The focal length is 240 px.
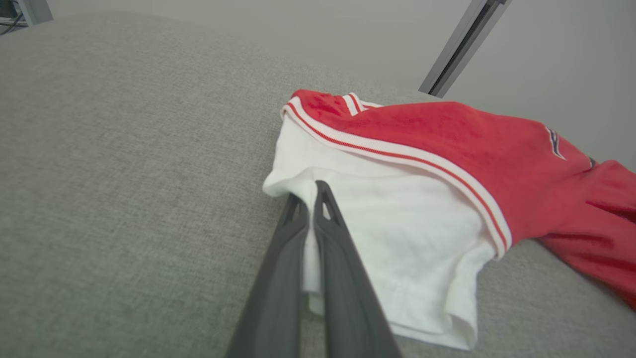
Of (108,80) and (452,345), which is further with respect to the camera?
(108,80)

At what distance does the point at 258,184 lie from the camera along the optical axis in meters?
0.142

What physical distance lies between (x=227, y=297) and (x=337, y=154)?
3.75 inches

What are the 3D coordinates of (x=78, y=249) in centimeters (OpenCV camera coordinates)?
(-10.2, 3.4, 9.9)

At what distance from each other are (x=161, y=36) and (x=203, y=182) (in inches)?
8.72

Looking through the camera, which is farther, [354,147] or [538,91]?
[538,91]

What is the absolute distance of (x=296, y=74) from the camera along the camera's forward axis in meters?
0.257

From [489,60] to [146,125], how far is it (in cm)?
67.6

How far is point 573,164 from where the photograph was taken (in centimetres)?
16.5

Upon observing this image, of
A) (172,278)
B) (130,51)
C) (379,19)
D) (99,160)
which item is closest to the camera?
(172,278)

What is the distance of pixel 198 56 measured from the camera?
0.774ft

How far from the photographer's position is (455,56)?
56.4 cm

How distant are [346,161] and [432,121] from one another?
2.52 inches

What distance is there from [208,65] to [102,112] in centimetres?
10.2

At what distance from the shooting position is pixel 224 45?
26.9 centimetres

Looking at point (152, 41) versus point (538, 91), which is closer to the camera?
point (152, 41)

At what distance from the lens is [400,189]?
0.135m

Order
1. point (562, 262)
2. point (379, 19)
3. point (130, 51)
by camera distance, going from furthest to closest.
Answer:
point (379, 19)
point (130, 51)
point (562, 262)

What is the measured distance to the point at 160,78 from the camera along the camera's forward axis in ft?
0.637

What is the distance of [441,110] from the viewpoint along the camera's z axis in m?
0.159

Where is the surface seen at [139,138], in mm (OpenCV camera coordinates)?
(-108, -19, 145)

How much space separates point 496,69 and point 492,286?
60.9 cm

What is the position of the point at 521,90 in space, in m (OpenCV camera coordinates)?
(0.501, -0.195, 0.577)
